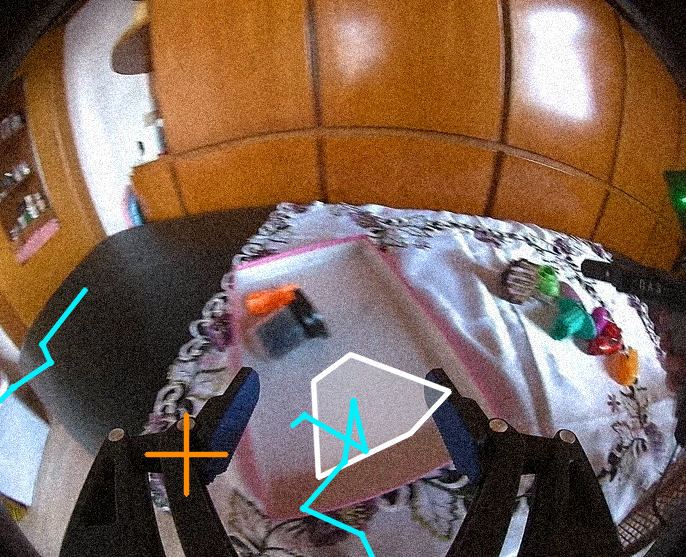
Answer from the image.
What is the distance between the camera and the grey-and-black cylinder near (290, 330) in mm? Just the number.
231

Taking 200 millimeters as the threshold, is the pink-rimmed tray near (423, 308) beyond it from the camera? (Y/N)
Y

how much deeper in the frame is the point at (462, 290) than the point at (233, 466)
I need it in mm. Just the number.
143

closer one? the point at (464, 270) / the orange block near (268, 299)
orange block near (268, 299)

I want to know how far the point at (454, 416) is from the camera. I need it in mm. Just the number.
78

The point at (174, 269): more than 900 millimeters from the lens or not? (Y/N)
N

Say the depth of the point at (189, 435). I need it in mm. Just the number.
63

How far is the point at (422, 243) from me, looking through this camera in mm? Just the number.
396

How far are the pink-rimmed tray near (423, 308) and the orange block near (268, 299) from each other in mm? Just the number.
168

